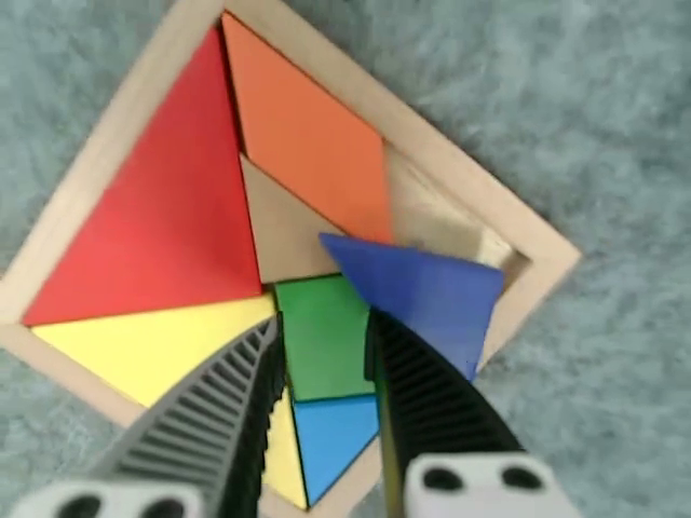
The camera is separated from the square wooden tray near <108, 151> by 11.4 cm.
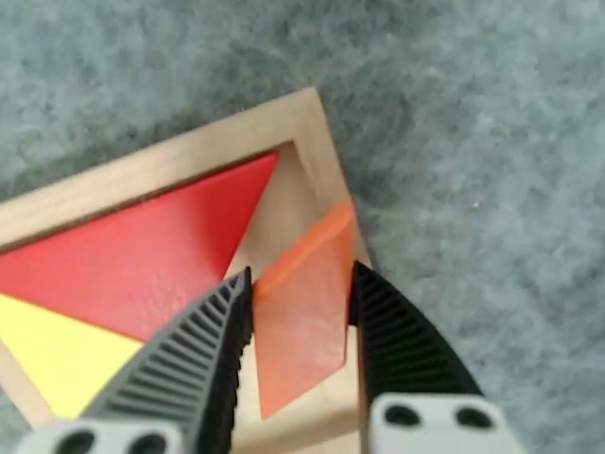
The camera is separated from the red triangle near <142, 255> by 11.1 cm.
